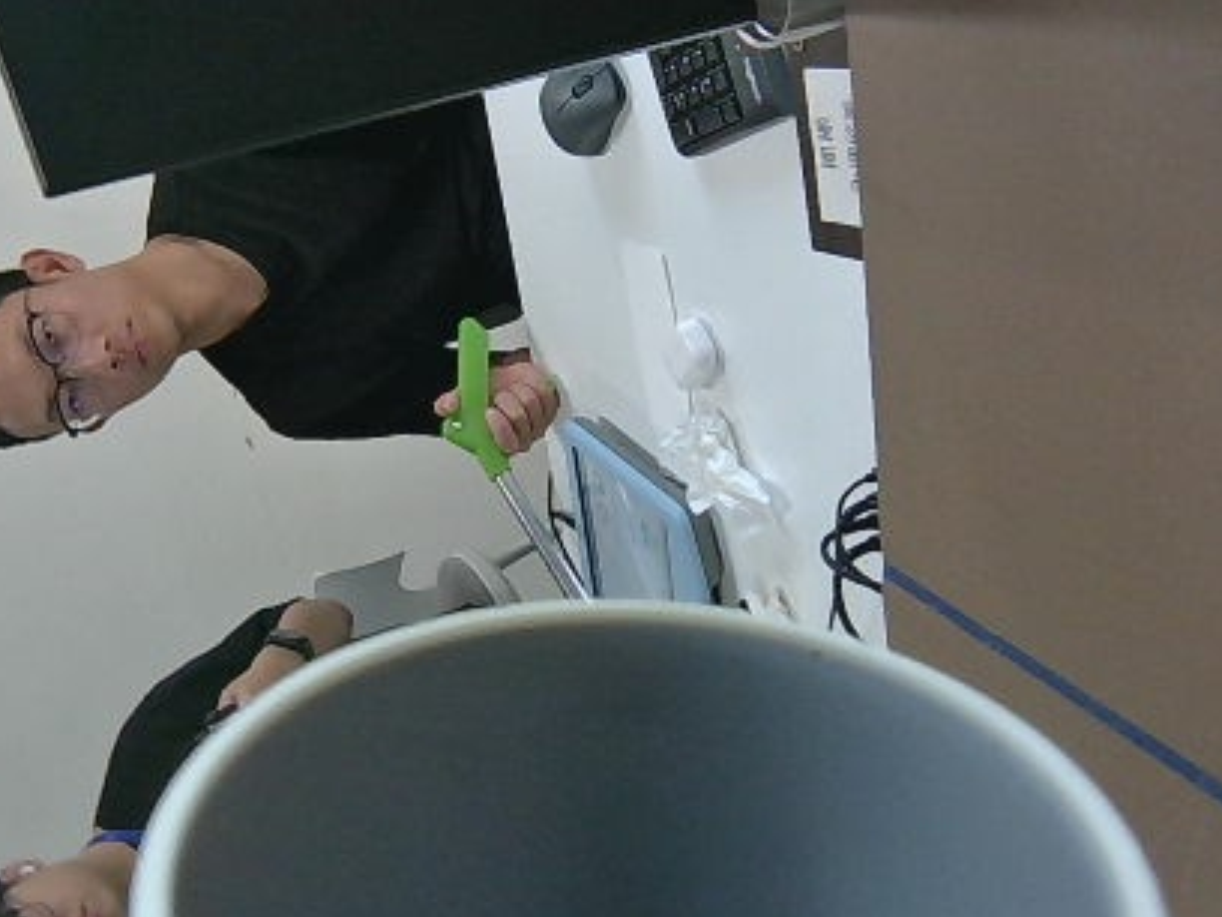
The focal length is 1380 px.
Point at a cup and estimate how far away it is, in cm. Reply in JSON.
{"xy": [549, 879], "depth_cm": 15.8}
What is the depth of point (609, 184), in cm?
111.0
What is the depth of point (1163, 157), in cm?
47.6
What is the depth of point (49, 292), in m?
1.418
